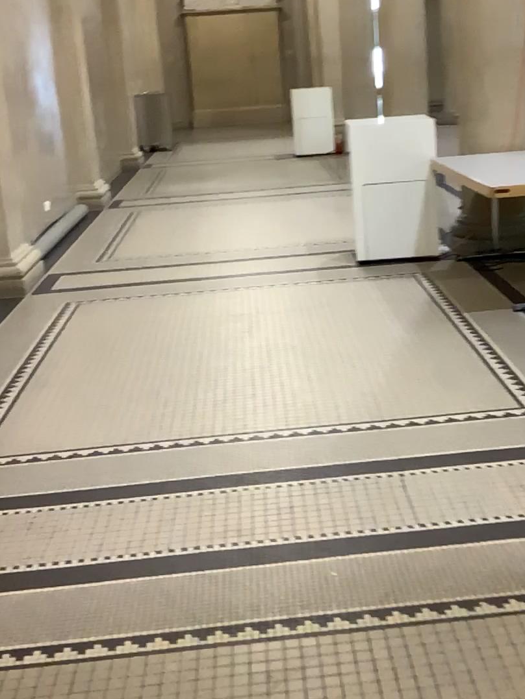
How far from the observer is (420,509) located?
3451 mm

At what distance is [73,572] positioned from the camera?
325cm

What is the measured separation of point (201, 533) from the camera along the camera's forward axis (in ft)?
11.2

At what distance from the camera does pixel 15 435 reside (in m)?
4.44

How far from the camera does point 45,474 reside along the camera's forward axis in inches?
159

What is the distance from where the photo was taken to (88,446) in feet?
14.0

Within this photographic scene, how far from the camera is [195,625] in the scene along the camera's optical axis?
2.87 m

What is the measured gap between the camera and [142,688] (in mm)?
2639

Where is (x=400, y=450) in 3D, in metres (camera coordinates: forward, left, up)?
(3.95, -0.52, -0.38)

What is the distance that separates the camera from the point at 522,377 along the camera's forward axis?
4594 mm
